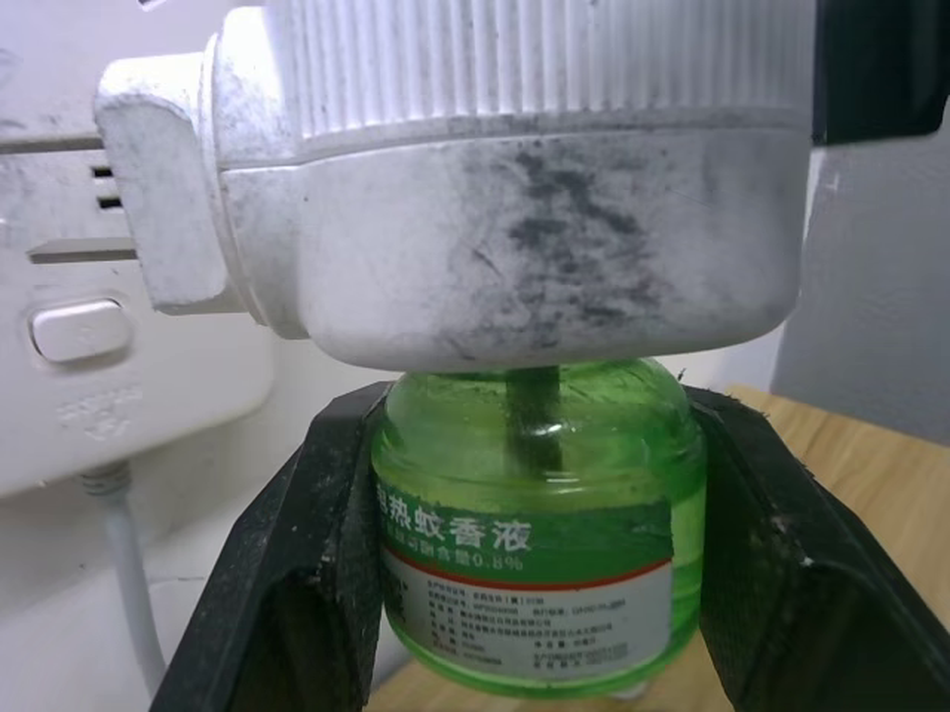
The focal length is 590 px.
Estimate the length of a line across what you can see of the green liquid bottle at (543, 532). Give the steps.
Actual size: about 3.8 cm
Edge pixels: (381, 543), (704, 522)
Size in pixels = sqrt((704 - 381)^2 + (543 - 522)^2) = 324 px
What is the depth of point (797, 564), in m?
0.057
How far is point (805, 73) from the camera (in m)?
0.060
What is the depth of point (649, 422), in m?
0.065
